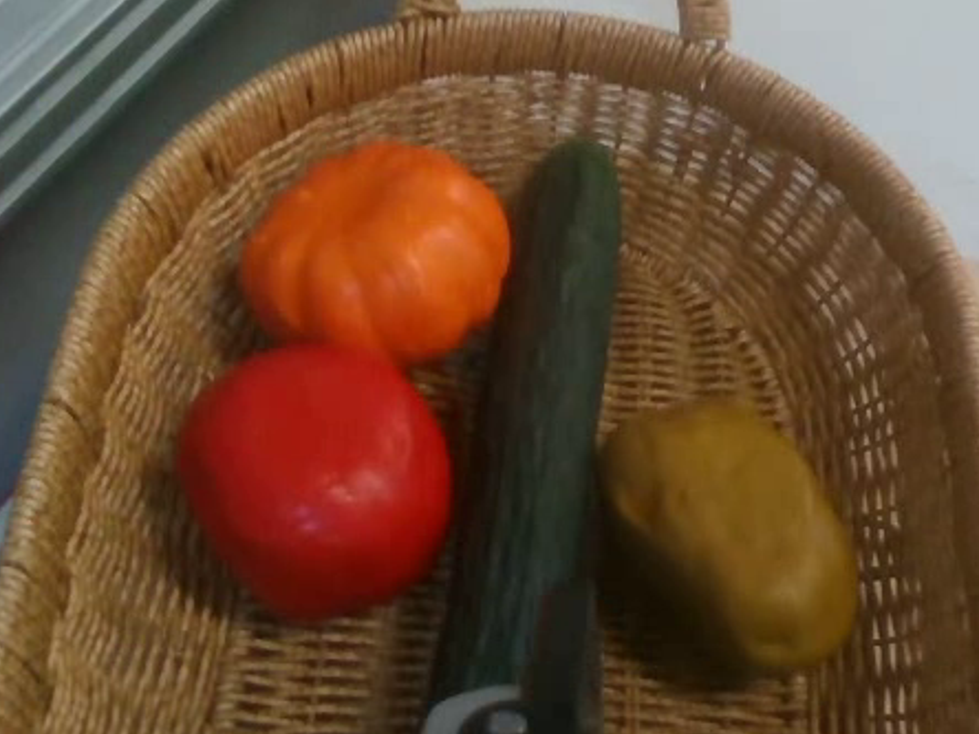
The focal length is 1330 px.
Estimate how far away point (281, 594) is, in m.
0.369
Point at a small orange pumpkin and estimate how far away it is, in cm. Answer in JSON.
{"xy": [382, 252], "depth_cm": 39.5}
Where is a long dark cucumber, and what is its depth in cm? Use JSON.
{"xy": [523, 516], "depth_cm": 37.6}
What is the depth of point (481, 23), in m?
0.447
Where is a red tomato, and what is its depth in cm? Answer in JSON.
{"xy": [314, 455], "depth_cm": 36.1}
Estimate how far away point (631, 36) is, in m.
0.454
